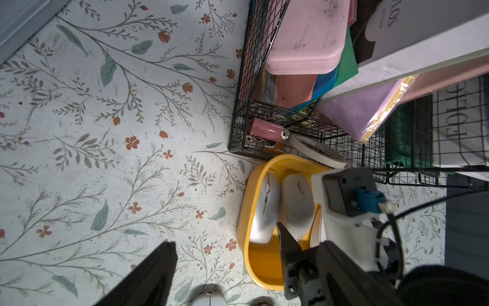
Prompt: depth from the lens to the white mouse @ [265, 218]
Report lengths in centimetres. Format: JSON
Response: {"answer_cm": 25.6}

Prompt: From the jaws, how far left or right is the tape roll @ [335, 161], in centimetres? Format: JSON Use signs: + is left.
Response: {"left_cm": -12.9}

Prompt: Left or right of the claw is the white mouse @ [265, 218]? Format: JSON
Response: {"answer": "right"}

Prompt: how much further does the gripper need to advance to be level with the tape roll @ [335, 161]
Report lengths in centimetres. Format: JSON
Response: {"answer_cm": 14.8}

